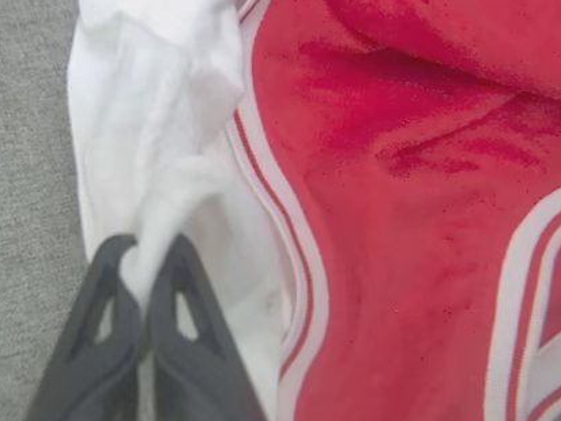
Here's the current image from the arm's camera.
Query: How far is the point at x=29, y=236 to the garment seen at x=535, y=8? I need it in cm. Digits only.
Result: 20.7
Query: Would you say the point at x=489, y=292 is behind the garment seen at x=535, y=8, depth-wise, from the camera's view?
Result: no
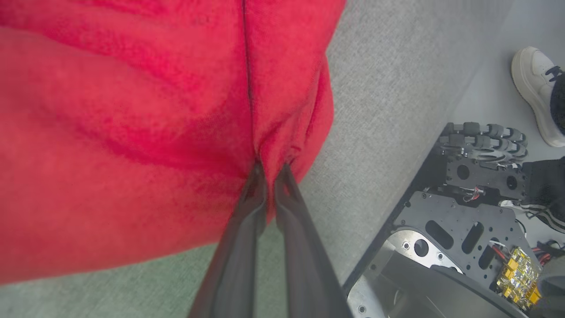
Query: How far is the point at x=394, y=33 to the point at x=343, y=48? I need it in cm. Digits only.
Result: 4.0
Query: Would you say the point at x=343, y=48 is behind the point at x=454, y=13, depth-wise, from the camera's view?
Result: no
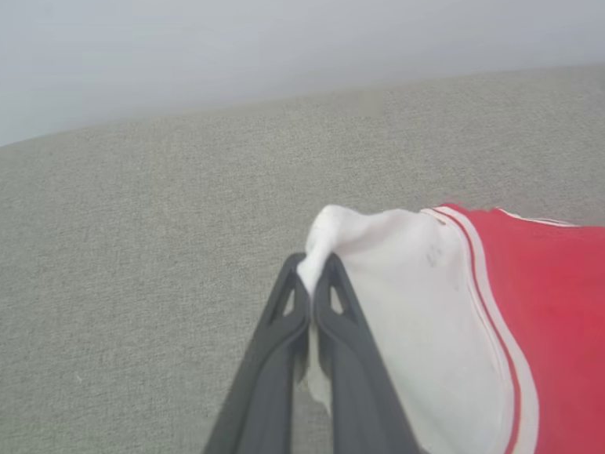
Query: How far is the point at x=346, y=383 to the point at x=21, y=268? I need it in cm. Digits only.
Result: 32.0
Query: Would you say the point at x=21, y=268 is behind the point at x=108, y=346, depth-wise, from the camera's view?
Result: yes
